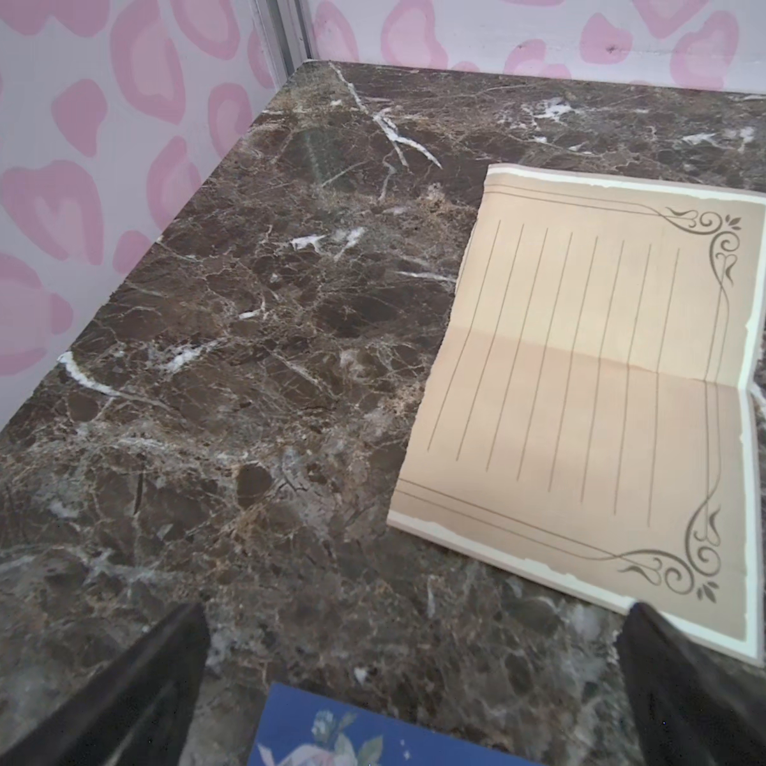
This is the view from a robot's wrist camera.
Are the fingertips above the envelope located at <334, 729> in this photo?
Yes
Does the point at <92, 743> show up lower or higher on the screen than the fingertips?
Lower
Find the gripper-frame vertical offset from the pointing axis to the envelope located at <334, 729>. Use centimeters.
Down: 6.3 cm
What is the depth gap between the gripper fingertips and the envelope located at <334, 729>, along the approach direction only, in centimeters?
About 1.1 cm
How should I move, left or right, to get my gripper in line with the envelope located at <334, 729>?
Left
